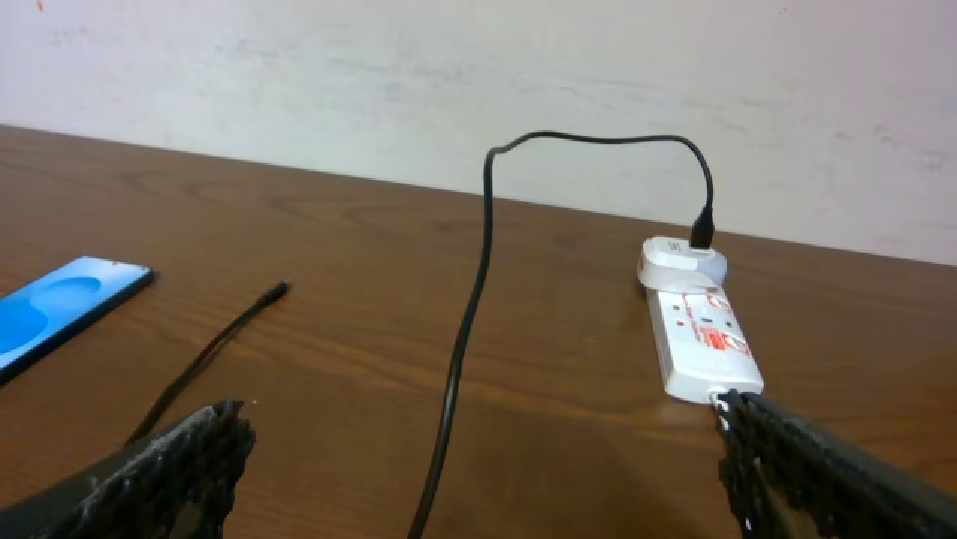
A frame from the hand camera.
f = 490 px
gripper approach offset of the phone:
23.3 centimetres.
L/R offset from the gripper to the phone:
31.3 centimetres to the left.
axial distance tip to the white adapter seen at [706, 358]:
21.3 centimetres.
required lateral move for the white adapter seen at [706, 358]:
Right.
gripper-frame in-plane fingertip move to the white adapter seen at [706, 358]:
16.2 centimetres to the right, 12.9 centimetres down.
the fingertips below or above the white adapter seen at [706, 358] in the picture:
Below.
